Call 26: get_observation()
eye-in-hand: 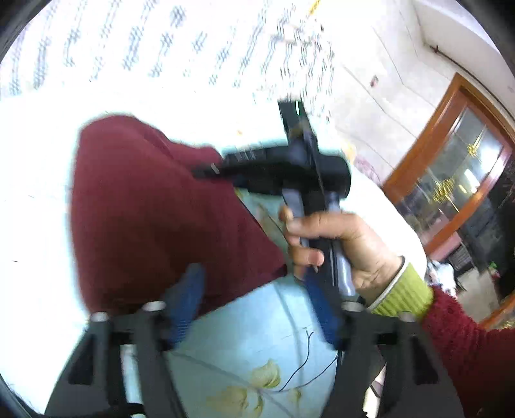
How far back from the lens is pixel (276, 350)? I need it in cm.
17.9 centimetres.

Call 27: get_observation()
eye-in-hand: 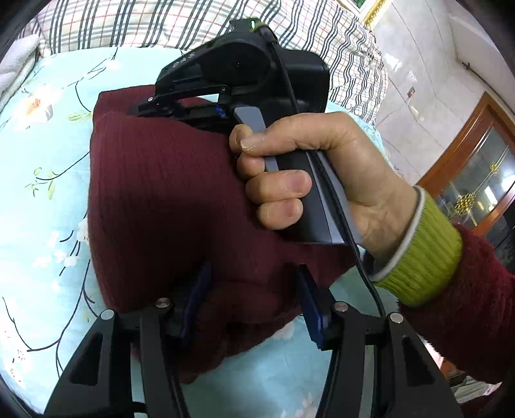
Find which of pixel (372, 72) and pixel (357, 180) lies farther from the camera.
Pixel (372, 72).

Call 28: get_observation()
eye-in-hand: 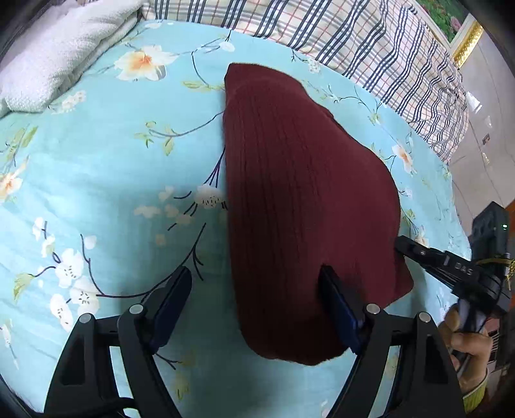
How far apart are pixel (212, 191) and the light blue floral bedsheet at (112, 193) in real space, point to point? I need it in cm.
8.2 centimetres.

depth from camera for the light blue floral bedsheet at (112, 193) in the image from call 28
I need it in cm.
12.3 centimetres.

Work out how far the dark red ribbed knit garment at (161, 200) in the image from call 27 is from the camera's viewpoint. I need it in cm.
9.5 centimetres.

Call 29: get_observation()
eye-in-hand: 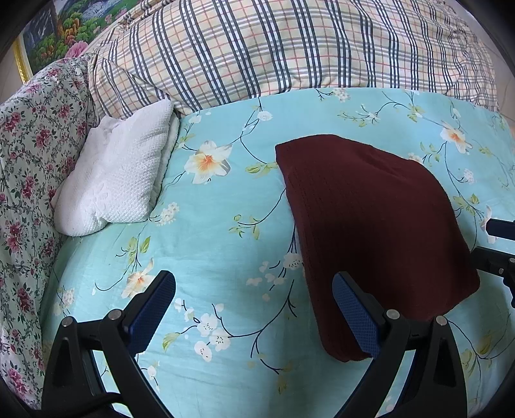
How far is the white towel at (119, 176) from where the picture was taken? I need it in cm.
30.2 centimetres.

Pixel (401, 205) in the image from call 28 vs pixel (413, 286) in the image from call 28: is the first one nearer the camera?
No.

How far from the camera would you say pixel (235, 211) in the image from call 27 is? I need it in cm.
11.6 centimetres.

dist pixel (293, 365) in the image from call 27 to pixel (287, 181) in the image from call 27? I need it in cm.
13.9 centimetres.

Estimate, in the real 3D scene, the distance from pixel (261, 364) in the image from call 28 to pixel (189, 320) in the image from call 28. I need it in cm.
5.7 centimetres.

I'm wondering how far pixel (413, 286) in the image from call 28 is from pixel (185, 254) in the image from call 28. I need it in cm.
30.3 centimetres.

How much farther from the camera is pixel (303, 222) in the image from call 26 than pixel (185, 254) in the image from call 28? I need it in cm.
4.2 centimetres.

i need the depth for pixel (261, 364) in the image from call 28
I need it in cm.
10.6 centimetres.

